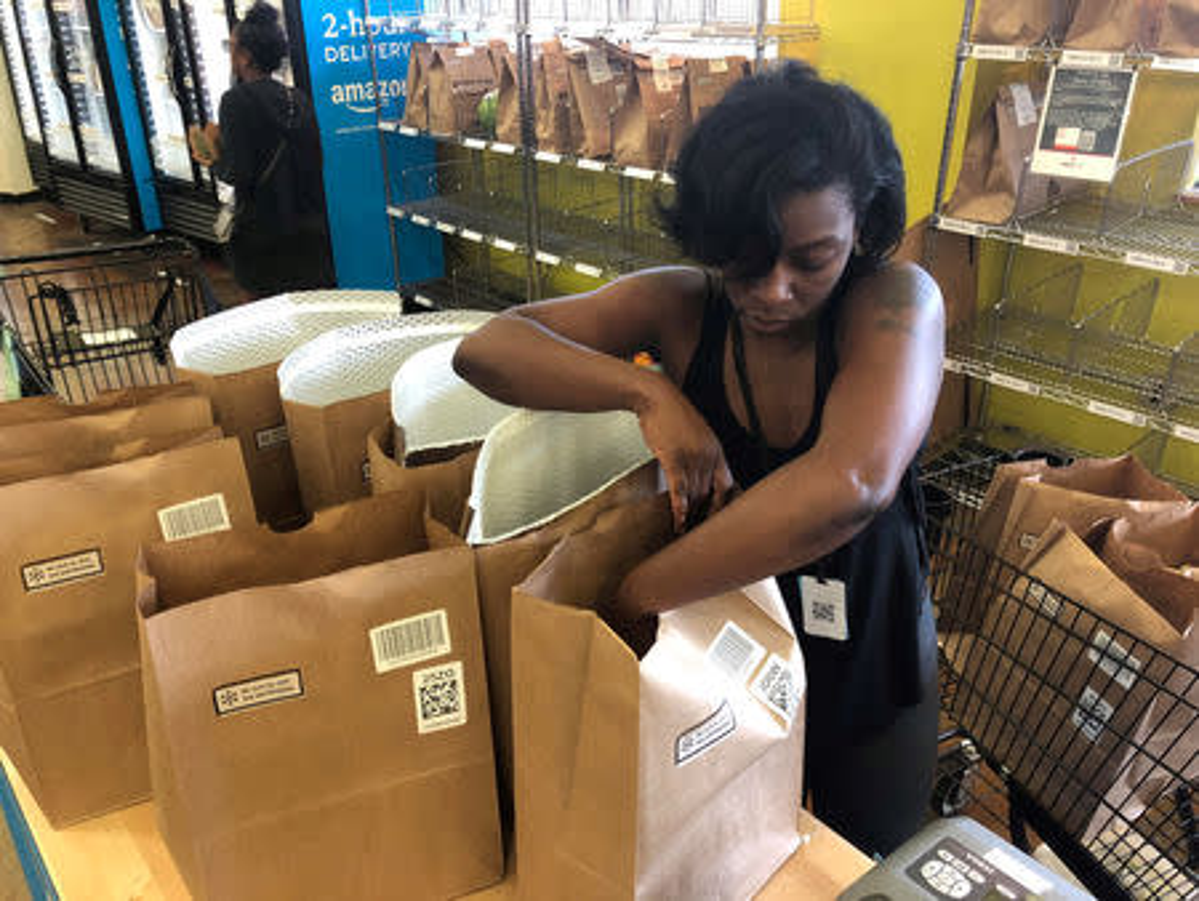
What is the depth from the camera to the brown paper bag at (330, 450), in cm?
117.0
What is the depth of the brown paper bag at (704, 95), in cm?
327.5
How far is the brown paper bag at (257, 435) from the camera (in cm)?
127.8
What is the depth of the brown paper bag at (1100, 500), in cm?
165.4
